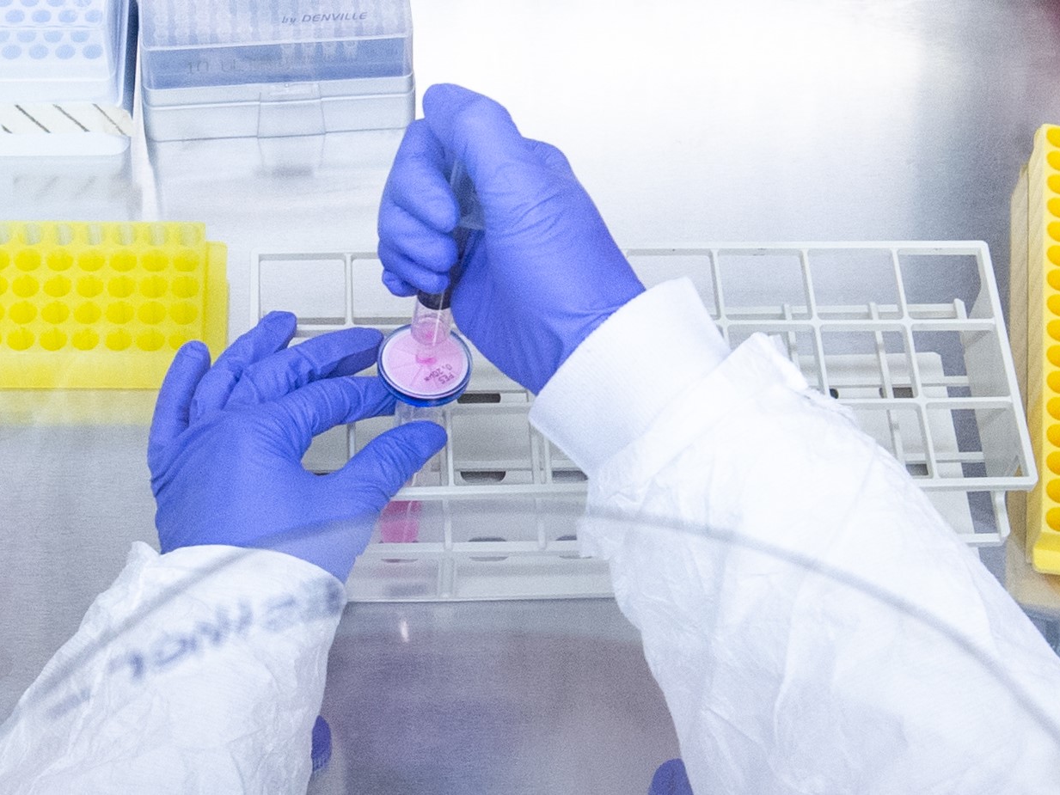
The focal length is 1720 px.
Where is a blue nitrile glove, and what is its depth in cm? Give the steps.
Position in the image: (515, 244)
Opposite edges: (418, 120), (577, 349)
Apparent size = √((577 − 418)² + (349 − 120)²) = 279 px
Real size ≈ 9.9 cm
Distance from the camera = focal length × real size ÷ apparent size = 1720 × 9.9 ÷ 279 = 61.0 cm
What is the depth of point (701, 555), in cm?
53.9
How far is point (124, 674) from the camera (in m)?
0.514
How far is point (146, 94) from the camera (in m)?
0.762
